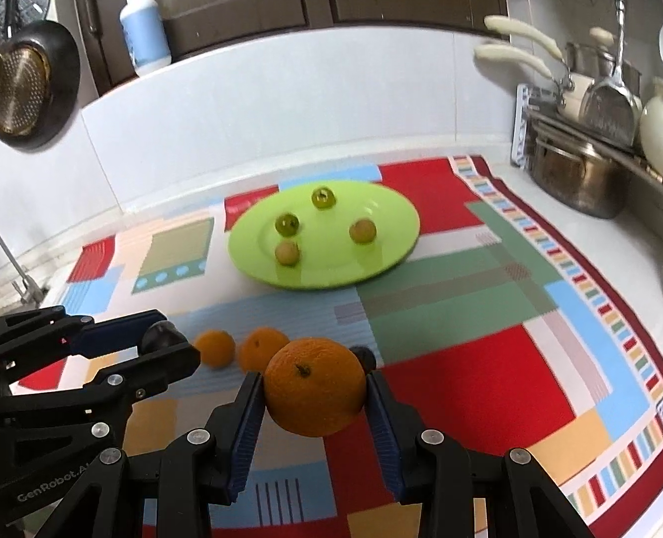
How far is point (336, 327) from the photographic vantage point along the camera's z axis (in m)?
0.256

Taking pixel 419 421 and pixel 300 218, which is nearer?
pixel 419 421

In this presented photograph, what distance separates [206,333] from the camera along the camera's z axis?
23.1 centimetres

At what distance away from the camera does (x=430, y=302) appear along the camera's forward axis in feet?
0.871

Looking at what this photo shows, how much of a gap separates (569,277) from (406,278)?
195mm

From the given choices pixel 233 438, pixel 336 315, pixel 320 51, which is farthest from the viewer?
pixel 320 51

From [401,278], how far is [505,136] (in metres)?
0.427

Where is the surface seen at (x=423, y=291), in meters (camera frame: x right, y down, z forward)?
(0.085, 0.020, 0.276)

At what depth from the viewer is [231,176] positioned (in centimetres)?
44.8

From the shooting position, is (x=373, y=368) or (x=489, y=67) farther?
(x=489, y=67)

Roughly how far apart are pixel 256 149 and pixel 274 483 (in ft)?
1.415

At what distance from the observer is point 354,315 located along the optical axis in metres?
0.264

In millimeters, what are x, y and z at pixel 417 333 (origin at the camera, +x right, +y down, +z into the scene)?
(71, 52, 241)

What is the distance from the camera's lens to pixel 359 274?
277 millimetres

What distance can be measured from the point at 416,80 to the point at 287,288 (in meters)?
0.381

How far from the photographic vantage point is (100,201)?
410mm

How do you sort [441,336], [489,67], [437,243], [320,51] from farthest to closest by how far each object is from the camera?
[489,67]
[320,51]
[437,243]
[441,336]

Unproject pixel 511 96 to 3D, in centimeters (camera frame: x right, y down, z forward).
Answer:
(33.6, -32.8, 43.3)

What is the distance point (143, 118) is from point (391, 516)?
53.7 cm

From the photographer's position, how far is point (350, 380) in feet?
0.329

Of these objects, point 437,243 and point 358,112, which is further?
point 358,112

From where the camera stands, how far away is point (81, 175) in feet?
1.213

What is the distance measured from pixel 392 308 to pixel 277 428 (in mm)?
140
